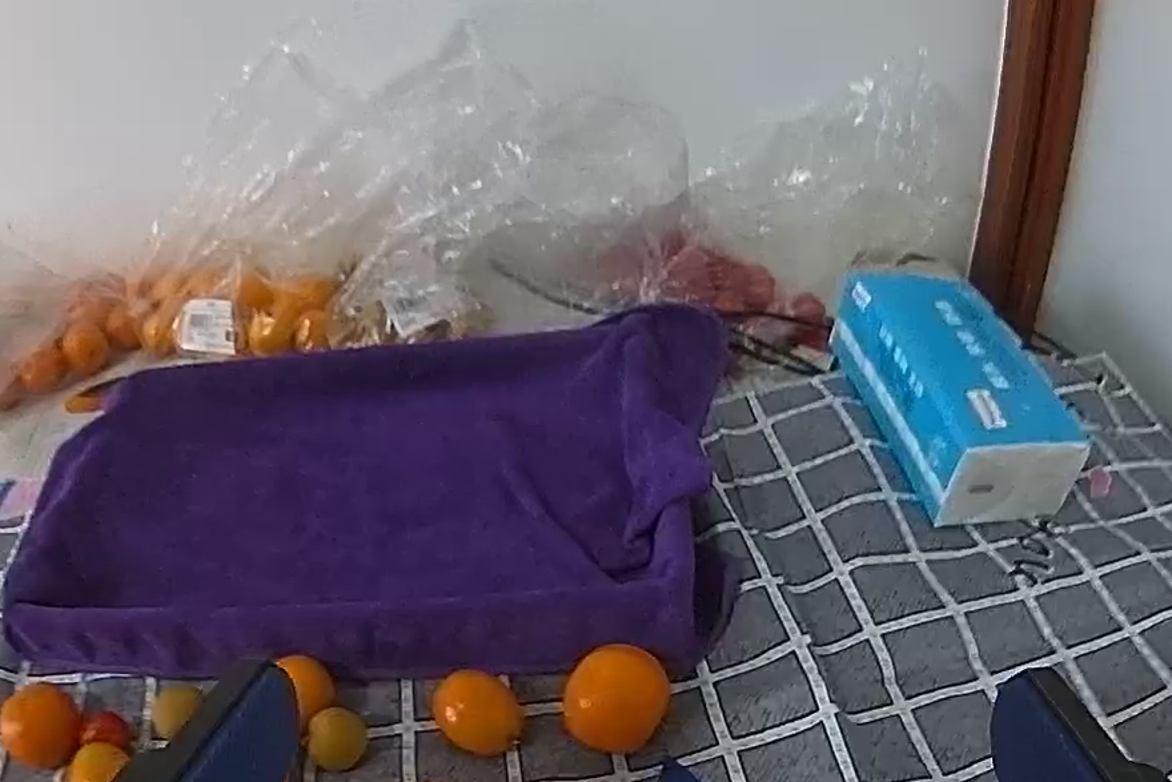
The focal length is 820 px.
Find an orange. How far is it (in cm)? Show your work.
Position in the image: (617, 690)
Edge pixels: (566, 682), (665, 715)
Span in pixels = √((665 − 566)² + (715 − 682)²) = 104 px
Physical span ≈ 3.9 cm
Distance = focal length × physical span ÷ span in pixels = 820 × 3.9 ÷ 104 = 30.8 cm
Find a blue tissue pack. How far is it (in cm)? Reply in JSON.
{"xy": [972, 420], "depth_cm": 36.9}
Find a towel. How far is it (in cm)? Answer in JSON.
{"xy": [469, 504], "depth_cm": 41.1}
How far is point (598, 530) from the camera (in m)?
0.395
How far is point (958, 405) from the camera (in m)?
0.376
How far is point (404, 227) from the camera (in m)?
0.496
